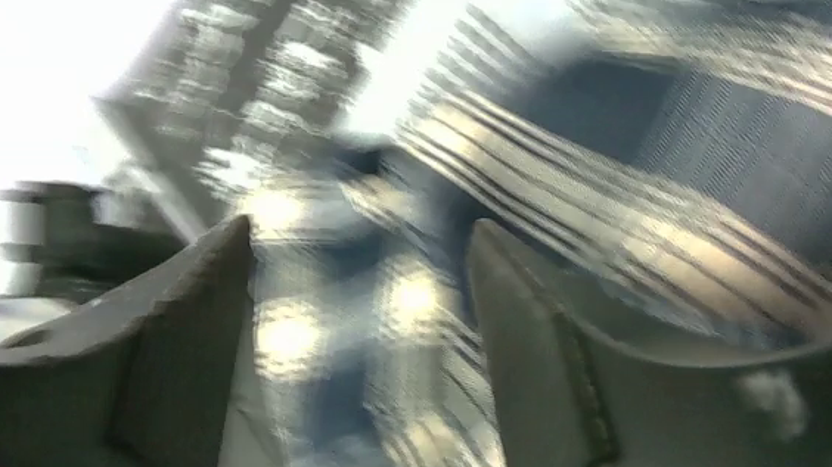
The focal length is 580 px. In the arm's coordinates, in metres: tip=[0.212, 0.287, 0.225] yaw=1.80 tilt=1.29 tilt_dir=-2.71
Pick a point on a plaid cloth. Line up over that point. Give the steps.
Plaid cloth: pixel (623, 151)
Spot straight below the gripper: (583, 303)
Error right in the image: about 0.052 m
Error up in the image: about 0.039 m
Image right, in the arm's axes = (cos(yaw), sin(yaw)) = (cos(1.80), sin(1.80)) = (-0.227, 0.974)
Image up, in the arm's axes = (-sin(yaw), cos(yaw)) = (-0.974, -0.227)
Move = error right * image right + error up * image up = 0.052 * (-0.227, 0.974) + 0.039 * (-0.974, -0.227) = (-0.050, 0.042) m
New position = tip + move = (0.212, 0.287) + (-0.050, 0.042) = (0.162, 0.329) m
Length of the move = sqrt((-0.050)^2 + 0.042^2) = 0.065 m
Already lined up (within 0.02 m)? 0.065 >= 0.02, so no
